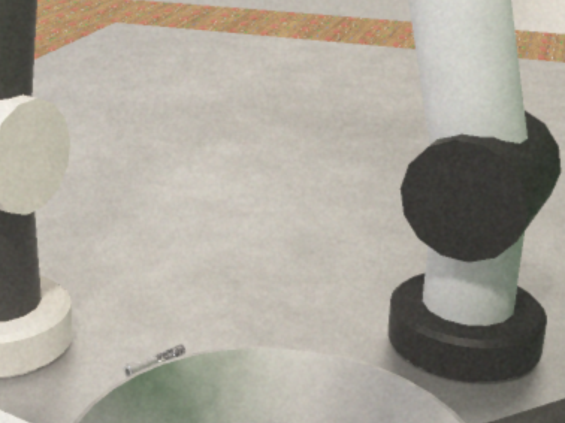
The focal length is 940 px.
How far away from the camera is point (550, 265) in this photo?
855mm

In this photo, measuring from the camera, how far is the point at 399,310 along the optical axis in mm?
702

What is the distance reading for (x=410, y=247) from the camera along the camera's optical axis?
2.884 feet

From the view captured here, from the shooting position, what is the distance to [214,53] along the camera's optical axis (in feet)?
4.982

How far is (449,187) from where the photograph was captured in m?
0.638

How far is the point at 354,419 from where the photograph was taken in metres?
0.610

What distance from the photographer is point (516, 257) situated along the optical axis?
676 millimetres

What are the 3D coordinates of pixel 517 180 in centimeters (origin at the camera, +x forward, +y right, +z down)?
(61.4, 15.0, -2.0)

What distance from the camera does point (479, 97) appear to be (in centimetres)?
62.5

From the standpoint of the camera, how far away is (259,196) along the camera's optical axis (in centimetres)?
97.7
